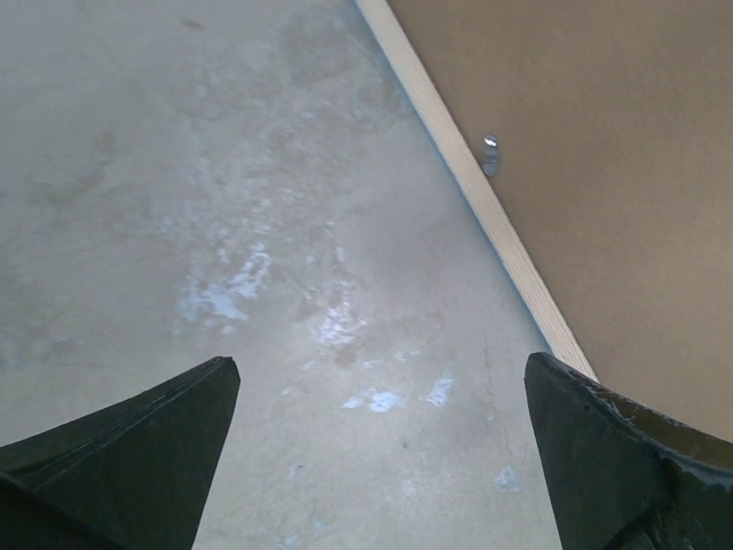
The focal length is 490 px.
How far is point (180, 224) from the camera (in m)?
0.302
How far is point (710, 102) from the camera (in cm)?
27.4
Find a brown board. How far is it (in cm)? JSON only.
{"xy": [680, 114], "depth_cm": 27.4}
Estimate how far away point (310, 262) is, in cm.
29.9
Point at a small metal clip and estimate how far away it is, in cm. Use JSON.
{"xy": [491, 154], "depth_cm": 28.0}
